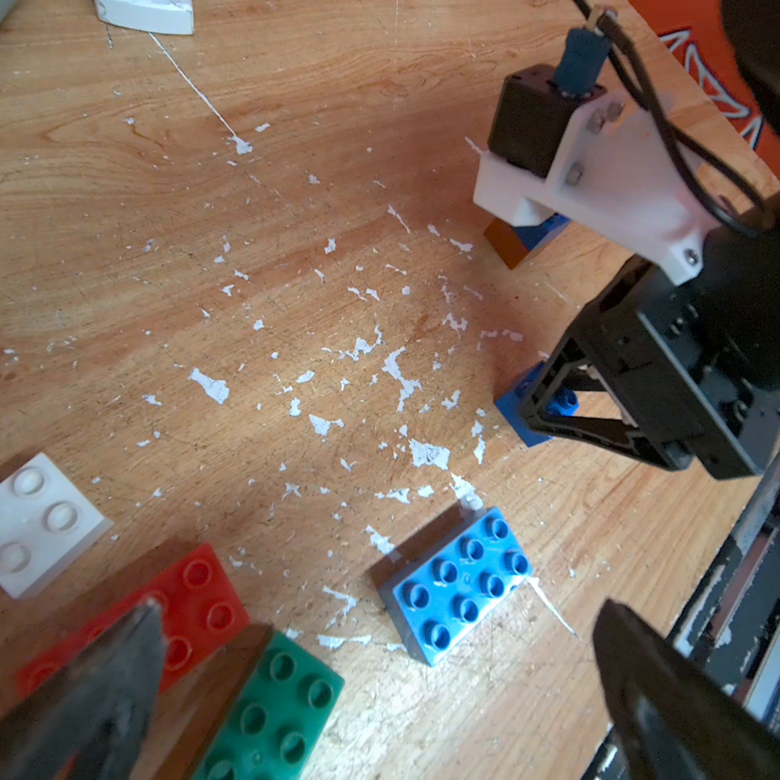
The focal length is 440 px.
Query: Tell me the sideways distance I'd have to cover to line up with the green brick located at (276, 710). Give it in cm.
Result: left 3.3 centimeters
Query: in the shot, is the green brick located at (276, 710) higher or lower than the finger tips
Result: lower
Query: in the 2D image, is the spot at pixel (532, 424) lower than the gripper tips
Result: no
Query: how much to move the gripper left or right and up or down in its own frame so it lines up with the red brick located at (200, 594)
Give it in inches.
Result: left 2.4 inches, down 1.9 inches
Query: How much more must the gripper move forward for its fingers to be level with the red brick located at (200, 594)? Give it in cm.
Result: approximately 4.4 centimeters
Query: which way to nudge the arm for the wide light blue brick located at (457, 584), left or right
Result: right
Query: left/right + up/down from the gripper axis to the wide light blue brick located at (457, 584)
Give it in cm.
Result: right 3.6 centimeters, down 7.1 centimeters
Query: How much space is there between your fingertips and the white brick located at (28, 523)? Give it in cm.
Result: approximately 12.7 centimeters
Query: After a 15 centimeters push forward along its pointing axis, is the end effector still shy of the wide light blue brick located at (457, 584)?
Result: no
